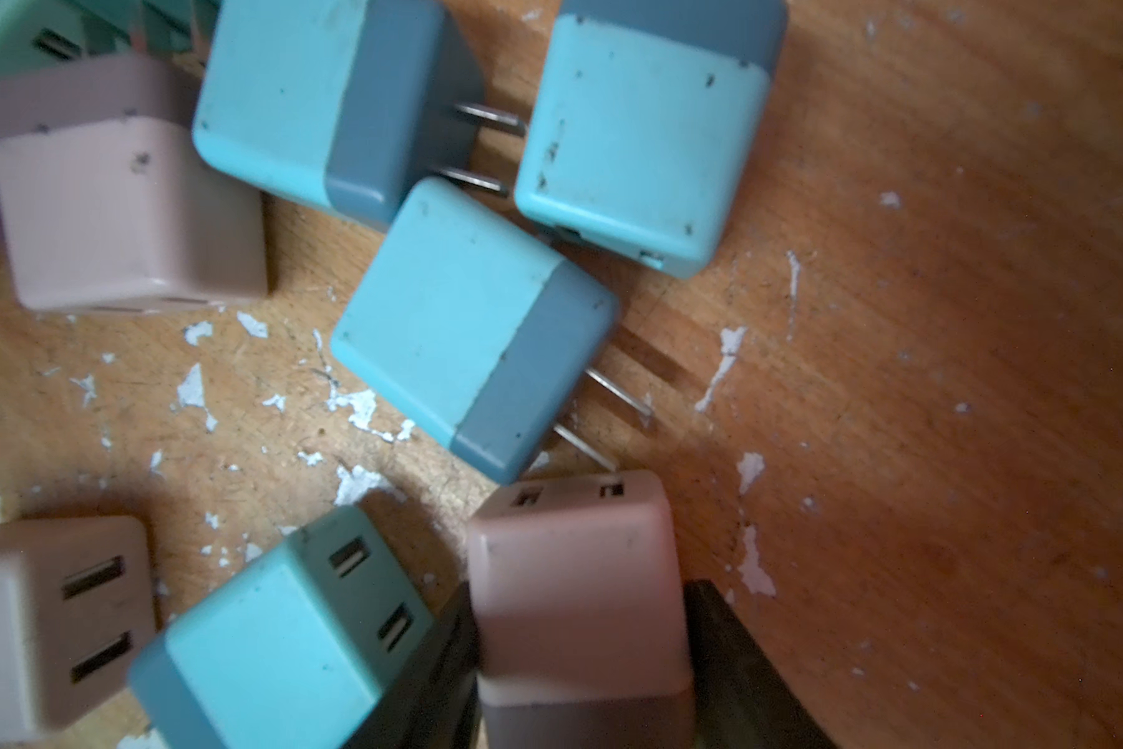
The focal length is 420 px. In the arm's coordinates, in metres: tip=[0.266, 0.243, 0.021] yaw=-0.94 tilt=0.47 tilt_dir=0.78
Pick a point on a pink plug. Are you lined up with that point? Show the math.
Pink plug: at (574, 552)
Spot straight below the gripper: (588, 604)
Gap right in the picture ≈ -0.001 m
Gap up in the picture ≈ 0.018 m
Picture right, in the arm's axes = (cos(yaw), sin(yaw)) = (cos(-0.94), sin(-0.94)) = (0.590, -0.808)
Picture up, in the arm's axes = (-sin(yaw), cos(yaw)) = (0.808, 0.590)
Move = gap right · picture right + gap up · picture up = -0.001 · (0.590, -0.808) + 0.018 · (0.808, 0.590) = (0.014, 0.011) m
Goal = tip + move = (0.266, 0.243) + (0.014, 0.011) = (0.280, 0.254) m
Length of the move = √(0.014² + 0.011²) = 0.018 m
Lined up (within 0.02 m)? 0.018 < 0.02, so yes
